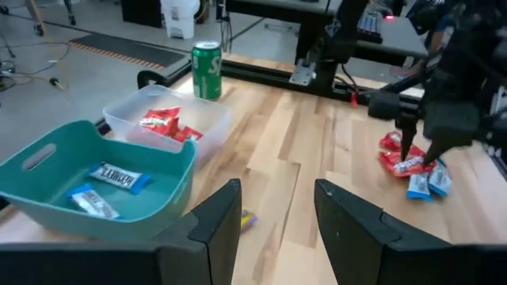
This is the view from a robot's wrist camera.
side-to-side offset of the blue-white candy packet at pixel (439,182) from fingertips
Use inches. 11.5 in right
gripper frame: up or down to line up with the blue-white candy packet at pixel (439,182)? down
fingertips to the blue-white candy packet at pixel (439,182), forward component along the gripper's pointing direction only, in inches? 10.9 in
